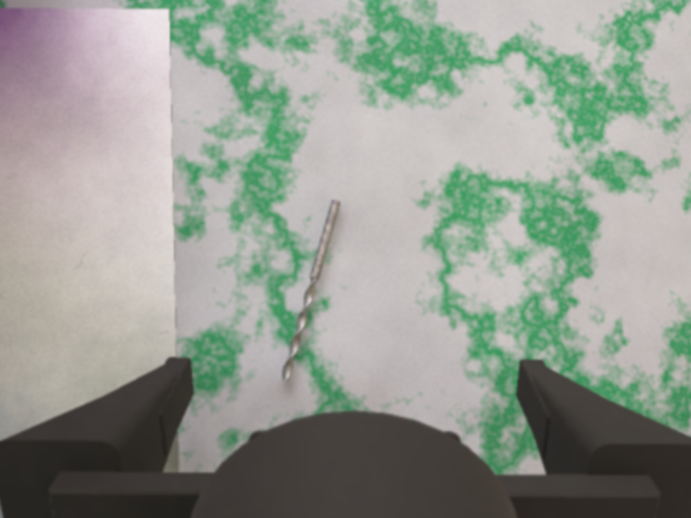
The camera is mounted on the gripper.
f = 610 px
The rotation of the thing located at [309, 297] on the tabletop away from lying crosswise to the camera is 74 degrees.
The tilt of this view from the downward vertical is 10 degrees.
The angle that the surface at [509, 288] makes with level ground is 0 degrees.
